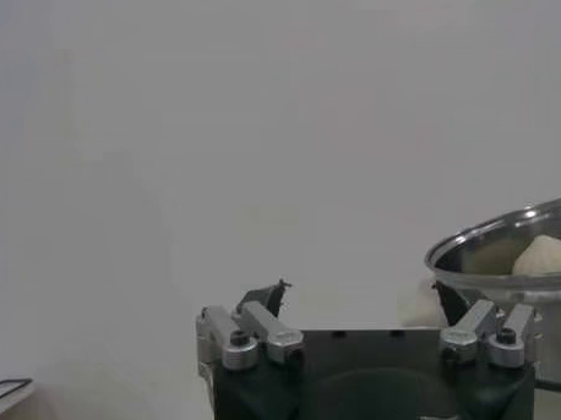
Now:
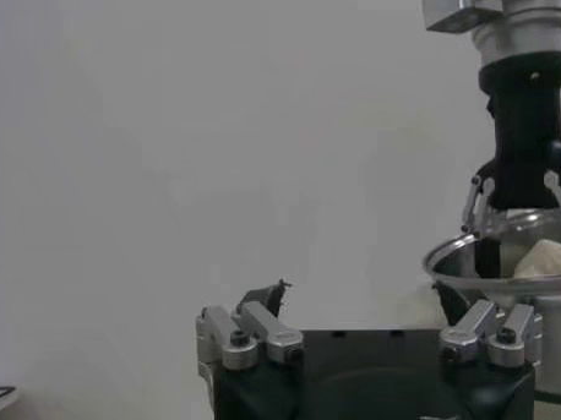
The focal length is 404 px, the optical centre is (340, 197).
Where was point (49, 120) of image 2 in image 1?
[56, 120]
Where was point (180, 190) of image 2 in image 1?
[186, 188]
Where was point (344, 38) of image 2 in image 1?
[346, 37]
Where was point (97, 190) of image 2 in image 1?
[104, 189]
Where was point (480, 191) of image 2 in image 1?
moved
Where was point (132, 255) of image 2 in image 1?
[140, 252]
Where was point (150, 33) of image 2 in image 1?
[154, 34]
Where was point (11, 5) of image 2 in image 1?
[17, 7]
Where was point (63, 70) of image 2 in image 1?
[69, 71]
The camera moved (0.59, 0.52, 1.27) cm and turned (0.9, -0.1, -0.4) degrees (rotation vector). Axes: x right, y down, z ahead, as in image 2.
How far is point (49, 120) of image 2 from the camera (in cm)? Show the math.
Same point in image 1: (56, 120)
Lens distortion: small
Without the rotation = (56, 120) rotated by (-0.9, 0.1, 0.4) degrees = (58, 125)
Disparity in x = 58 - 49 = 9 px, too small to triangulate
Estimated depth ~ 59.3 cm
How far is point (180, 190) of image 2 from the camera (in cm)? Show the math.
Same point in image 1: (186, 188)
Lens distortion: small
Without the rotation = (186, 188) rotated by (-0.9, 0.1, 0.4) degrees = (187, 193)
Disparity in x = 187 - 180 = 7 px, too small to triangulate
Estimated depth ~ 60.7 cm
